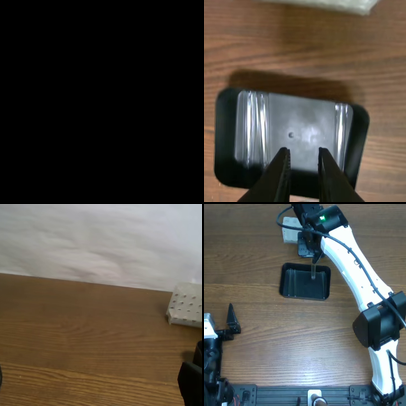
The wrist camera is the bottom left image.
Pick the nearer of the surface at (105, 357) and the surface at (51, 253).
the surface at (105, 357)
Tell me if the surface at (82, 261) is nearer to the camera than 26 cm.
no
Depth reading at the surface at (100, 227), in cm?
55.3 cm
How far is it from the surface at (168, 214) over to the surface at (100, 227), in cm?
19.7 cm
Could you check if the surface at (168, 214) is closer to the camera than 100 cm?
yes
Please compute the straight-line distance between the surface at (105, 357) and the surface at (166, 352). I need it in cm.
12.8 cm
